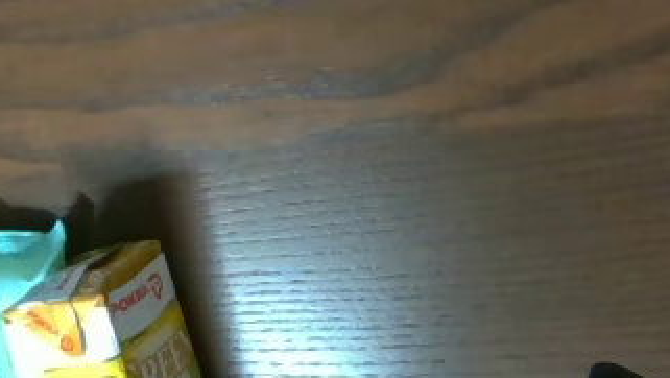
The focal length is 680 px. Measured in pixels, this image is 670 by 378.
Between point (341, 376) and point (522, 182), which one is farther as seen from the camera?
point (341, 376)

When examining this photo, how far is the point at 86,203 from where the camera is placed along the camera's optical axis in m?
0.247

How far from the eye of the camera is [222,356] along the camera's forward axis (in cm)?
25.5

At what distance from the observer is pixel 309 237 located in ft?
0.792

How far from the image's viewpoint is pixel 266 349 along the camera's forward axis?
25.3cm

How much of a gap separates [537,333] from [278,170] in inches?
4.04

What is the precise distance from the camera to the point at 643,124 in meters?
0.223

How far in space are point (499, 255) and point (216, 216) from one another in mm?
98

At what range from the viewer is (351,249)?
241mm

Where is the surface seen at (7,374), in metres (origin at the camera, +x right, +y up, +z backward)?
(-0.119, -0.068, -0.230)

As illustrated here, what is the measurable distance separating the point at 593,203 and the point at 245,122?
4.53 inches

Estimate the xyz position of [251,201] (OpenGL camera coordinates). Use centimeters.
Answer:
(-3.0, -0.4, -24.0)

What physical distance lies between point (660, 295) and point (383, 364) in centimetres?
9.2

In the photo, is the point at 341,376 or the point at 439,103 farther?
the point at 341,376

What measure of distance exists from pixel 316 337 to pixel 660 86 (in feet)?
0.448

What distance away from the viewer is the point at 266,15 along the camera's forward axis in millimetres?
225

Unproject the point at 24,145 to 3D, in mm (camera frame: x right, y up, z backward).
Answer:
(-119, 17, -244)

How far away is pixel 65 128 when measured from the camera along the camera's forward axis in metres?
0.241

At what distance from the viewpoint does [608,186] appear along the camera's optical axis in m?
0.228
